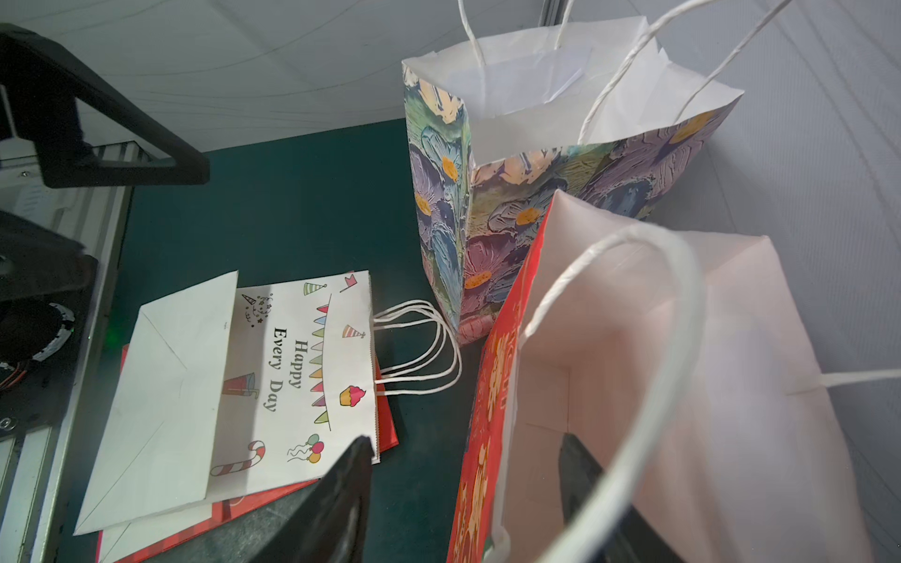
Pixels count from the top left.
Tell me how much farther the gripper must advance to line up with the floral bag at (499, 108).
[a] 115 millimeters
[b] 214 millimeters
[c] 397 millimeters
b
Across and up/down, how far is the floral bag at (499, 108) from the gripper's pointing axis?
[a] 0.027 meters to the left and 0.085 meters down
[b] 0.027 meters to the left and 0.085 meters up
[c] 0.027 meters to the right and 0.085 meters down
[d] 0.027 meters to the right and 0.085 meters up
d
